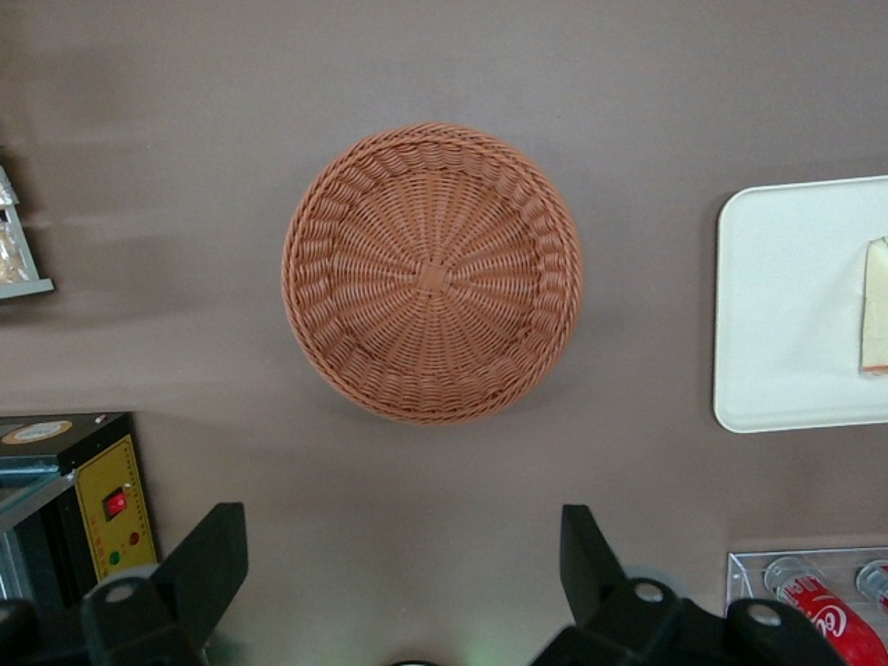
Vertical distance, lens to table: 57.6 cm.
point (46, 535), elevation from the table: 13.2 cm.
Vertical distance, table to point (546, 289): 2.7 cm.
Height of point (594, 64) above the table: 0.0 cm.
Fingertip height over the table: 42.9 cm.
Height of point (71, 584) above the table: 12.5 cm.
